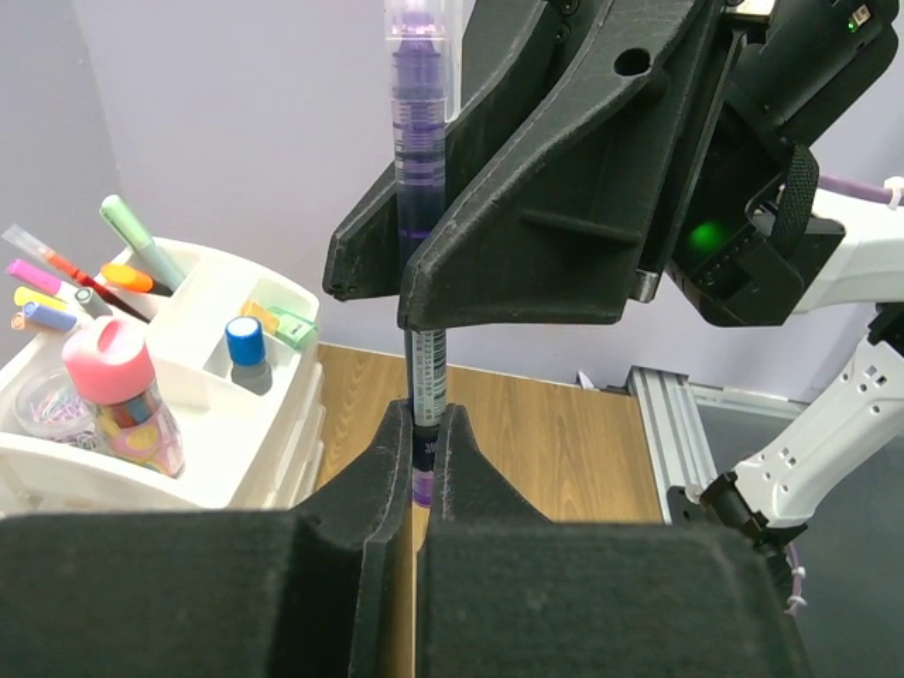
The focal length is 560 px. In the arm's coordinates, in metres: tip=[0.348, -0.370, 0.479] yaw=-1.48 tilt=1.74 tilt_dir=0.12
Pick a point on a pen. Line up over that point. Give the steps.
Pen: at (117, 215)
Spot straight below the gripper: (432, 415)
Gap right in the picture ≈ -0.261 m
Gap up in the picture ≈ 0.316 m
Picture right, in the arm's axes = (cos(yaw), sin(yaw)) = (cos(-1.48), sin(-1.48)) = (0.091, -0.996)
Picture up, in the arm's axes = (-sin(yaw), cos(yaw)) = (0.996, 0.091)
Move = gap right × picture right + gap up × picture up = -0.261 × (0.091, -0.996) + 0.316 × (0.996, 0.091) = (0.291, 0.289) m
Goal = tip + move = (0.348, -0.370) + (0.291, 0.289) = (0.639, -0.081) m
Distance to move = √(0.291² + 0.289²) = 0.410 m
Lined up before the move (within 0.02 m)? 0.410 ≥ 0.02, so no
